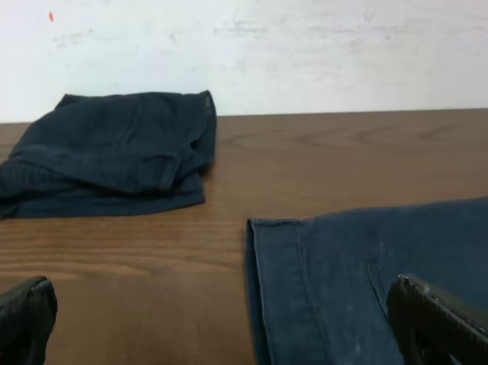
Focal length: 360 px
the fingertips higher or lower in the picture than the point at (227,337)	higher
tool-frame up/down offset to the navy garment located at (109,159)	down: 8.5 centimeters
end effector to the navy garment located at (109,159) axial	27.5 centimeters
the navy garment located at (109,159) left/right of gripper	left
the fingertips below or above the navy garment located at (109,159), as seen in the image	below
